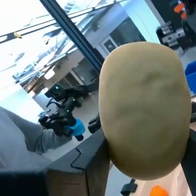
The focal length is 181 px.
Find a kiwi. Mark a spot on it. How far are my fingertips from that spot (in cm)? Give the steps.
Where the fingertips would meet: pixel (142, 132), depth ≈ 10.9 cm
Kiwi: pixel (144, 109), depth ≈ 7.7 cm
Forward = object depth - fingertip depth = 7.7 - 10.9 = -3.2 cm
Right of the fingertips ≈ -0.2 cm
Down from the fingertips ≈ -1.5 cm
Distance = sqrt(forward^2 + right^2 + down^2) = sqrt((-3.2)^2 + (-0.2)^2 + (-1.5)^2) = 3.5 cm
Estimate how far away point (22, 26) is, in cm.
329.1
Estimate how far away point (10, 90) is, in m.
4.153
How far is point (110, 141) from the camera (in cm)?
8.5
